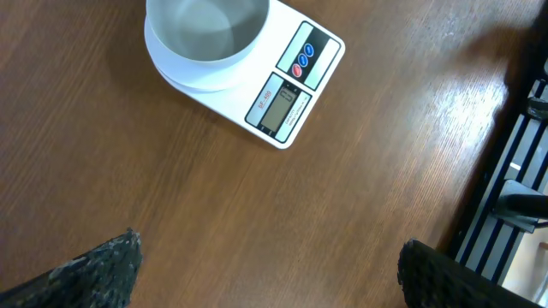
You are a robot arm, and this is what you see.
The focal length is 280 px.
Tell me the along-axis distance from the gripper's tips to the scale near (261, 91). Measure in metres. Roughly is fine. Just the number. 0.25
Tool tip moves 0.4 metres along its heading. Still short of the display near (282, 103) afterwards? no
What lateral offset separates the display near (282, 103) from the gripper's fingertips? Measure in metres. Roughly is fine. Just the number. Count right as positive. 0.01
